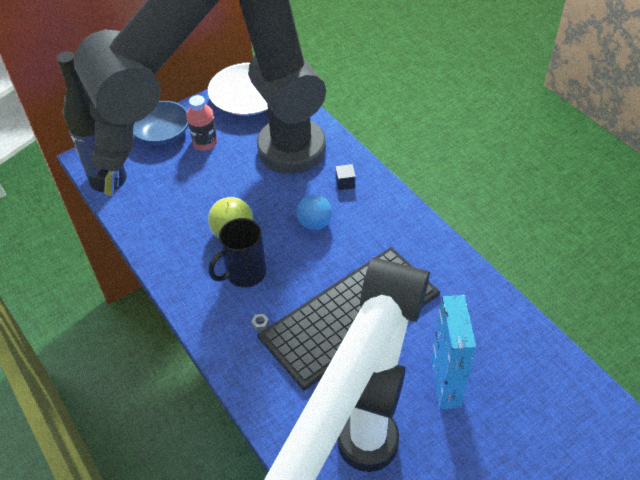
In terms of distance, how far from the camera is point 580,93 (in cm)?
258.7

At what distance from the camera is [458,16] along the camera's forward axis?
3008 mm

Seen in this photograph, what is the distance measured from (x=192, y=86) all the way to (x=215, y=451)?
902 mm

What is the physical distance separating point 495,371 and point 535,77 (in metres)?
1.803

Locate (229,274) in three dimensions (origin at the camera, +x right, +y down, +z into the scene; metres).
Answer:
(-0.160, 0.061, 1.330)

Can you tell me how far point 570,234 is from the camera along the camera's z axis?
228.2 cm

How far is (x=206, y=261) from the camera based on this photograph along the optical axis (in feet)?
4.545

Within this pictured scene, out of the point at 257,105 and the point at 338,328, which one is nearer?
the point at 338,328

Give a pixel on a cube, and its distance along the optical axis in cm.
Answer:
(345,177), 146.5 cm

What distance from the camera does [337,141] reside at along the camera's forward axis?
5.182 ft

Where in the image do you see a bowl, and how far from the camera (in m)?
(162, 124), 1.621 m

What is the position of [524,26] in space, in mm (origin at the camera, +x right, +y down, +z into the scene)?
(804, -840, 2955)

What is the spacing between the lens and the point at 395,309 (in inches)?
38.17

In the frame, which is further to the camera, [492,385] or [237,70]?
[237,70]

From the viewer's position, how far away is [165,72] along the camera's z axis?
1.750 m

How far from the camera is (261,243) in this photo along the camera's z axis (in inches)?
50.94

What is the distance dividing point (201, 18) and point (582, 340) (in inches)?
54.62

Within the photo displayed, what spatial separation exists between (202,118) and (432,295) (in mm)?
587

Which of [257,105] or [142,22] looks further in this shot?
[257,105]
